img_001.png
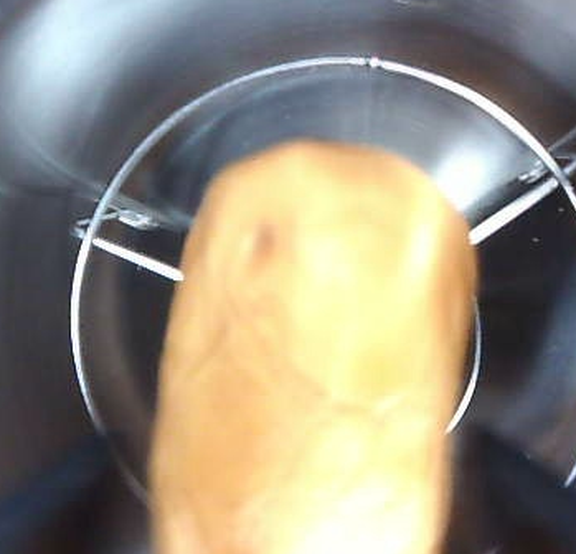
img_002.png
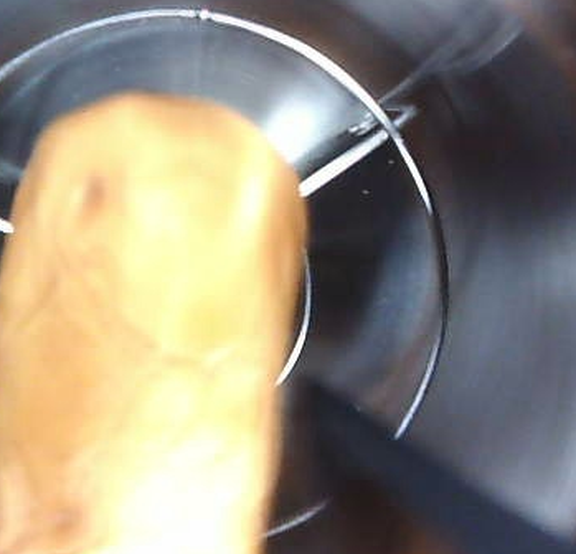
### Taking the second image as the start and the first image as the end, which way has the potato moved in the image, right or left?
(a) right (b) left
a

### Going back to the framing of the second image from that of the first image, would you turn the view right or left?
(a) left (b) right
b

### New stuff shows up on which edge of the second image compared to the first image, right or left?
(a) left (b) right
b

